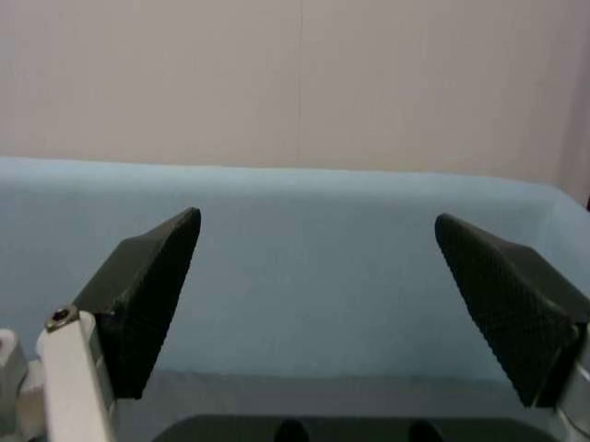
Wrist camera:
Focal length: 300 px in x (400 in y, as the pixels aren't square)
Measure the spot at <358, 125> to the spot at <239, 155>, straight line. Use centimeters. 17.9 centimeters.
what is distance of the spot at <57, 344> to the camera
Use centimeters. 6.8 centimeters.
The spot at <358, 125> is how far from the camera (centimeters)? 44.1 centimeters.
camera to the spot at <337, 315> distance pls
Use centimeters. 36.9 centimeters.
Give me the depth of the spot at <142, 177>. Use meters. 0.357 meters.
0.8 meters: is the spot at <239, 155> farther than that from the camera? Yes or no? No.
